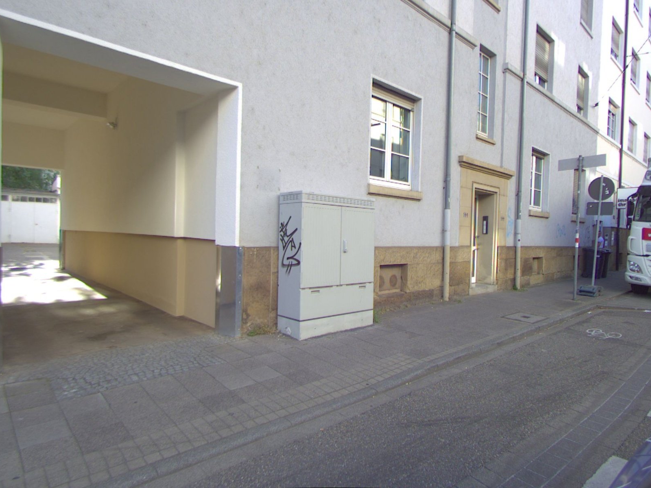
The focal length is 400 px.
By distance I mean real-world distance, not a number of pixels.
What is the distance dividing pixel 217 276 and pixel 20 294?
16.0 ft

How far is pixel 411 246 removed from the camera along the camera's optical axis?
7.50 meters

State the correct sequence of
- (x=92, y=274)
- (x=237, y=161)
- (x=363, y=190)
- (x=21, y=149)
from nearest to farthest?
(x=237, y=161), (x=363, y=190), (x=92, y=274), (x=21, y=149)

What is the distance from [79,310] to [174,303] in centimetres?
152

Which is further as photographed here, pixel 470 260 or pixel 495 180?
pixel 470 260

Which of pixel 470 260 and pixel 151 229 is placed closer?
pixel 151 229

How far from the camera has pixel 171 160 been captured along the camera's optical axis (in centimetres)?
634

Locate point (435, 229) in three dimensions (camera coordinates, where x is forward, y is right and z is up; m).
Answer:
(8.07, 2.21, 0.27)

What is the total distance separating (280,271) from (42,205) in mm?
25484

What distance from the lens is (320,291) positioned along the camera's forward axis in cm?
533

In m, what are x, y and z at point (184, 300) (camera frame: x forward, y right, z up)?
(6.44, -2.23, -0.86)

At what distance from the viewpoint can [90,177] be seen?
33.3 feet

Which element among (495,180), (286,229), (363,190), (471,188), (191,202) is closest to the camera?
(286,229)

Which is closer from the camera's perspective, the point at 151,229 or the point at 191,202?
the point at 191,202

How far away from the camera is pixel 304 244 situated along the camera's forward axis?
5133mm

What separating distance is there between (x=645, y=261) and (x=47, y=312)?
13.4m

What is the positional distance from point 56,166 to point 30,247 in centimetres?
1043

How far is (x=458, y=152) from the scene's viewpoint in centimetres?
856

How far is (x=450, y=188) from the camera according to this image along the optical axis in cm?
815

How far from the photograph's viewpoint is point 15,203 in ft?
79.0

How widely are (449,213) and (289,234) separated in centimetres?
412

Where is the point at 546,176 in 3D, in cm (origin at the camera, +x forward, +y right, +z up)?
(1226, 683, 200)

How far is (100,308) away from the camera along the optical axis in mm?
6697
